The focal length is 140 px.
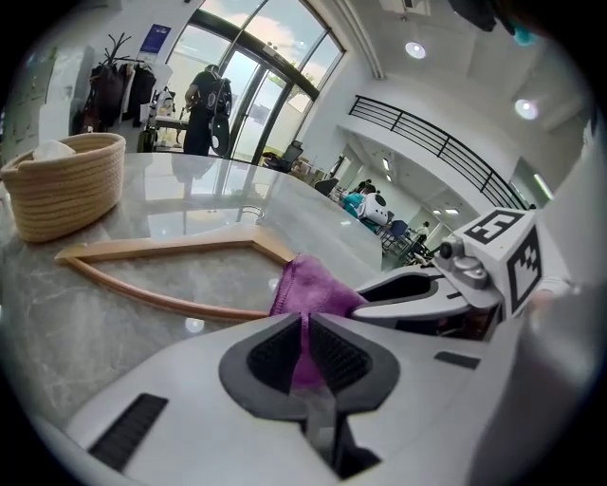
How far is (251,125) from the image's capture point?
2.731m

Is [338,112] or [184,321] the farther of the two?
[338,112]

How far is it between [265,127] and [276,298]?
13.729 ft

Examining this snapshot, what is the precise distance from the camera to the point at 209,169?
0.357m

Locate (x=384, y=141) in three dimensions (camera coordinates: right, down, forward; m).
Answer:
(2.415, -3.010, 3.394)

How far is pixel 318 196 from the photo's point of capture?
0.721 meters

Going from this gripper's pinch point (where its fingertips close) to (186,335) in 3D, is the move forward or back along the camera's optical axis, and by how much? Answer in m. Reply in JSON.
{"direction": "back", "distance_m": 0.025}

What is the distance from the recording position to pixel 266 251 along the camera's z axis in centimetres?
20.0

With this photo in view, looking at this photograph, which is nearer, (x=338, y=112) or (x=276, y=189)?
(x=276, y=189)

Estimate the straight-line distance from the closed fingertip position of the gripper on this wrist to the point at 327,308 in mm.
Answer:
25

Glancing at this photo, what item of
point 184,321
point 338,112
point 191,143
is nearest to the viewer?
point 184,321

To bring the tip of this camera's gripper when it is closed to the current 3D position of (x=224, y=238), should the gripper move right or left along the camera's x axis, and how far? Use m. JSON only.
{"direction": "left", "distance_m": 0.111}

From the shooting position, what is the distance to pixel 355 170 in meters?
5.746

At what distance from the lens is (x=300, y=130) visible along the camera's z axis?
357.6 centimetres

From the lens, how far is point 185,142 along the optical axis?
3.508 ft

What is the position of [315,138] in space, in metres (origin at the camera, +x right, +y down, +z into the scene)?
(0.381, -3.249, 3.840)

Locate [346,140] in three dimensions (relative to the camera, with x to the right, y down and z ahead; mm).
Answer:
(1693, -3980, 4756)

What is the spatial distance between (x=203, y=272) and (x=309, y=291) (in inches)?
4.53

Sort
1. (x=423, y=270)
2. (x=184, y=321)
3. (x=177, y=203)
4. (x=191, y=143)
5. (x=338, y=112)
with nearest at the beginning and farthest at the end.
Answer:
(x=184, y=321)
(x=423, y=270)
(x=177, y=203)
(x=191, y=143)
(x=338, y=112)

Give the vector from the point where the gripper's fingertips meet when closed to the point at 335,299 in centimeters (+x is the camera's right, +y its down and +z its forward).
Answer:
(2.3, 0.1, 2.1)

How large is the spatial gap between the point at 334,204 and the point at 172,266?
725 millimetres

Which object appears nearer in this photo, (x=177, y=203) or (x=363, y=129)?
(x=177, y=203)

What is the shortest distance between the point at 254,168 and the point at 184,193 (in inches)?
17.70

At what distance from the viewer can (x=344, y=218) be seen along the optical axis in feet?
1.996

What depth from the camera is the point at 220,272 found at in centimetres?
14.5

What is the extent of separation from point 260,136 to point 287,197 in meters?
3.802

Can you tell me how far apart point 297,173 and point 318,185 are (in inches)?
88.16
